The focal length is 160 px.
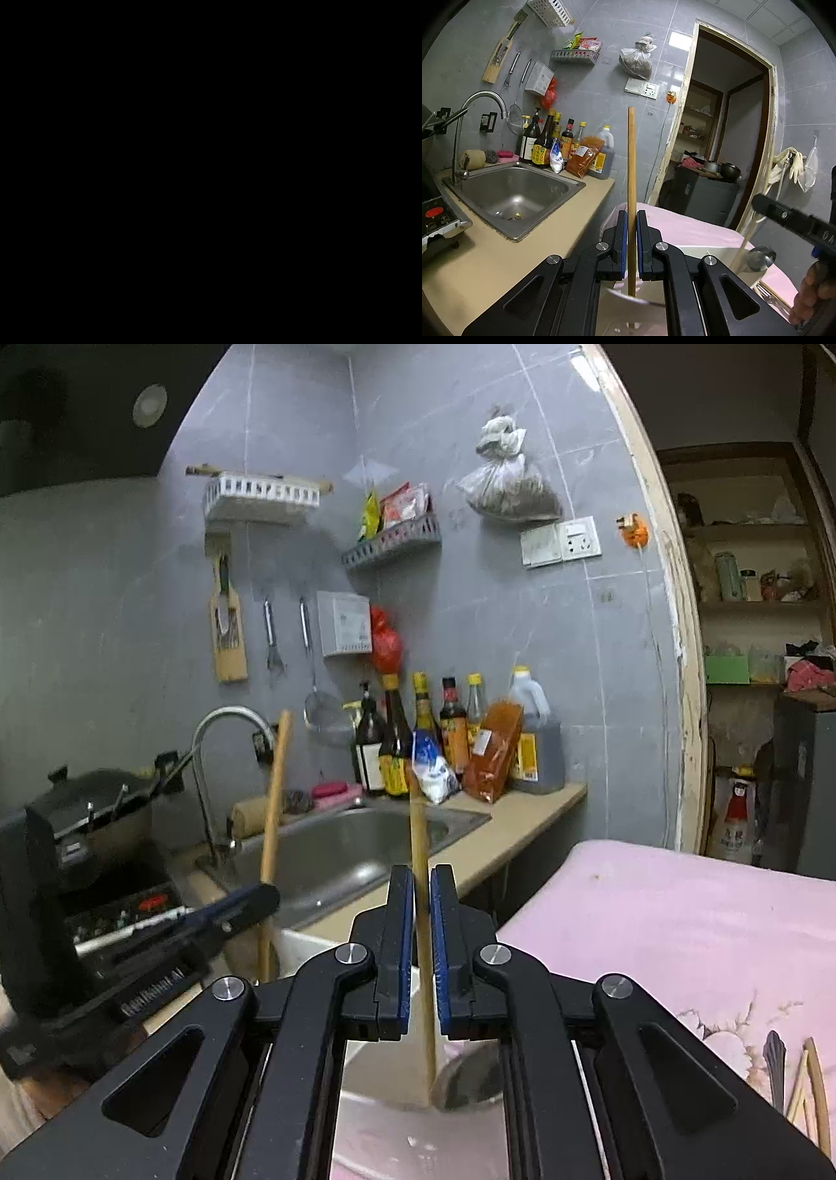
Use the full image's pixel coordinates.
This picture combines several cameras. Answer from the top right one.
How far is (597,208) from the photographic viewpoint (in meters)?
0.44

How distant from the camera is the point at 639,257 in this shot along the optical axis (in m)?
0.08

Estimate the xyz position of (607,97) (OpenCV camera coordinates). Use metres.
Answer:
(-0.119, -0.408, 0.756)

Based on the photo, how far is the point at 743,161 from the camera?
1229mm

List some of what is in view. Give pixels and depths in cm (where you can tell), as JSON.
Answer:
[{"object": "steel sink", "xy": [513, 191], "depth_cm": 52.8}, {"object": "white plastic utensil holder", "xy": [704, 252]}, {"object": "thick brown wooden chopstick", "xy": [631, 180], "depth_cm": 13.3}]

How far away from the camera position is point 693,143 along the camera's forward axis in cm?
205.5

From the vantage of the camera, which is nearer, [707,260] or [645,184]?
[707,260]

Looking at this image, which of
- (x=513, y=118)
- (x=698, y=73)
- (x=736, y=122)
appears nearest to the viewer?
(x=513, y=118)

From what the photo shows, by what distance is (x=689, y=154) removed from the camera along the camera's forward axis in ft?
6.58

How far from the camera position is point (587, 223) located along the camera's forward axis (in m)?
0.35

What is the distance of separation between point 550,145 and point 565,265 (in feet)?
2.13

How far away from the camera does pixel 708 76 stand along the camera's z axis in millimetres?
1705

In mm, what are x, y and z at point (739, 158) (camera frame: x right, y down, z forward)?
(1095, -155, 1313)

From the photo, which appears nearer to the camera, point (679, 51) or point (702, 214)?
point (679, 51)

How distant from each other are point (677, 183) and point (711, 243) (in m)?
1.20

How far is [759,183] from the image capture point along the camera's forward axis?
81.0 cm

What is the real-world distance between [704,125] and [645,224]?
230.6 cm

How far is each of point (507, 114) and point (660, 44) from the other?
88.8 centimetres
